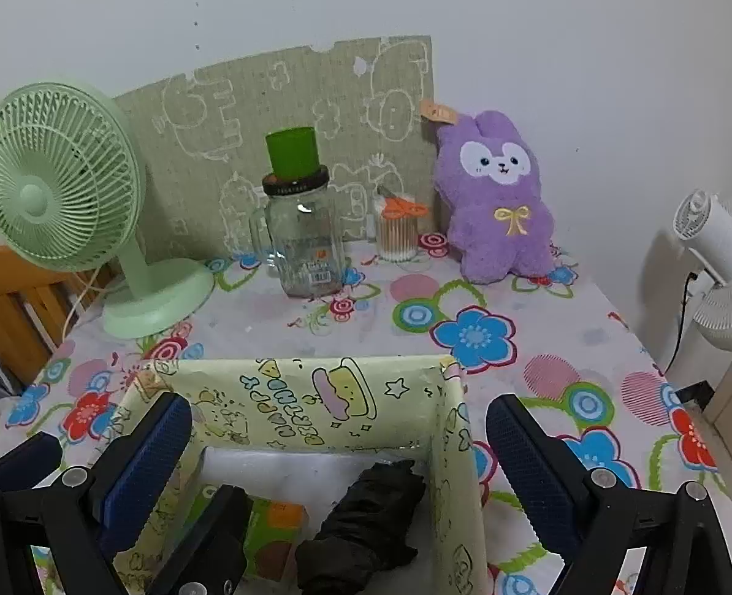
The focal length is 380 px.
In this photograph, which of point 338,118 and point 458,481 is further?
point 338,118

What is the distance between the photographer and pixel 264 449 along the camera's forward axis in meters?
0.244

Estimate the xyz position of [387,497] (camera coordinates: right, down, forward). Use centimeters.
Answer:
(1.4, 11.3, 19.2)

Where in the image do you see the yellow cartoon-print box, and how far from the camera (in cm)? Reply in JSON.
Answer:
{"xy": [455, 486], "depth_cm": 14.7}

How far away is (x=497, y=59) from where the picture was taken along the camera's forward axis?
41.0 cm

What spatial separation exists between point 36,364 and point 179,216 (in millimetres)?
586

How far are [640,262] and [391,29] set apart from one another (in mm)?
611

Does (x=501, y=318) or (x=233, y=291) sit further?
(x=233, y=291)

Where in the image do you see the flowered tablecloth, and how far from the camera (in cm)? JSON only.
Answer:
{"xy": [537, 357], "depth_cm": 31.8}

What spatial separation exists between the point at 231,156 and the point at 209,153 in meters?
0.033

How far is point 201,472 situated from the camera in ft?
0.781

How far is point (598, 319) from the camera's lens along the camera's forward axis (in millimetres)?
345

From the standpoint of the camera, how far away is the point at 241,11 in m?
0.356

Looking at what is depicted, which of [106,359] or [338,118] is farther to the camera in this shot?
[338,118]

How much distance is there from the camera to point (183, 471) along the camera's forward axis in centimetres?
22.1

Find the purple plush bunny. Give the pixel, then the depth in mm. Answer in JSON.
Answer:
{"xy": [495, 197], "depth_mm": 395}

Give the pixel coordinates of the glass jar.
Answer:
(305, 246)

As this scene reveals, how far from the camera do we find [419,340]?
356 millimetres

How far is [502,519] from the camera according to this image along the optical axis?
20.3cm

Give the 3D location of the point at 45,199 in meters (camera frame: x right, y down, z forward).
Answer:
(-0.294, -0.091, 0.247)

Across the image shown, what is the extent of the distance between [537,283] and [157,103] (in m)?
0.547
